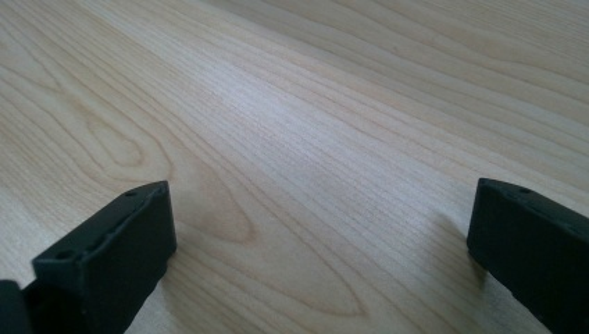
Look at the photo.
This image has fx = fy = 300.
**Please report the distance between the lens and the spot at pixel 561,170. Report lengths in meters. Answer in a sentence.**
From where the picture was taken, the spot at pixel 561,170 is about 0.110 m away.

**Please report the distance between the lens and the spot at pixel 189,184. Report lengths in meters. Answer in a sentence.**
From where the picture was taken, the spot at pixel 189,184 is about 0.106 m away.

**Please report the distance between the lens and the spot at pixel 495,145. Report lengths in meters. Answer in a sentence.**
From where the picture was taken, the spot at pixel 495,145 is about 0.114 m away.

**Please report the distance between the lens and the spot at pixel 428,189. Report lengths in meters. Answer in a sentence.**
From where the picture was taken, the spot at pixel 428,189 is about 0.106 m away.

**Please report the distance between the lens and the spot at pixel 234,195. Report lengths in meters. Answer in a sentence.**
From where the picture was taken, the spot at pixel 234,195 is about 0.105 m away.

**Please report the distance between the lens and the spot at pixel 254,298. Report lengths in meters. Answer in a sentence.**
From where the picture was taken, the spot at pixel 254,298 is about 0.090 m away.

